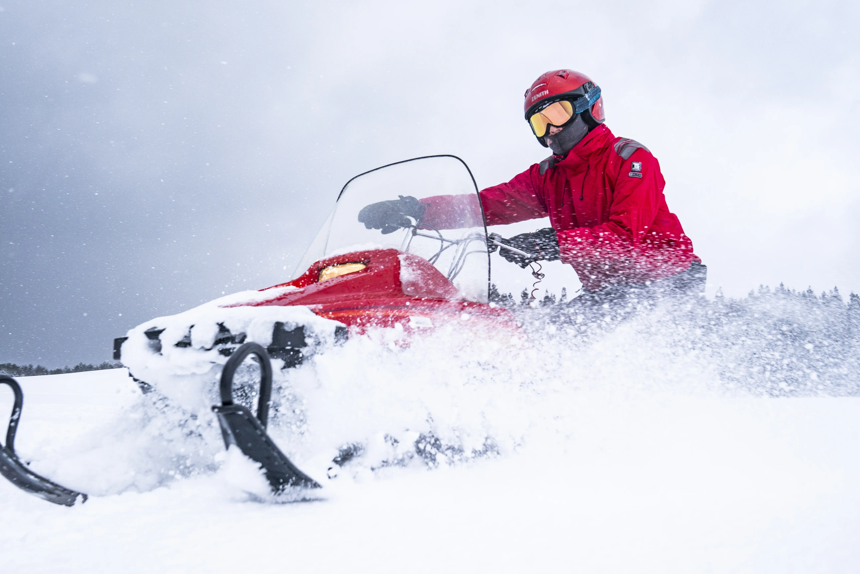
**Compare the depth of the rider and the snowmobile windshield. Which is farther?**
rider

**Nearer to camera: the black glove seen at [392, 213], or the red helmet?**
black glove

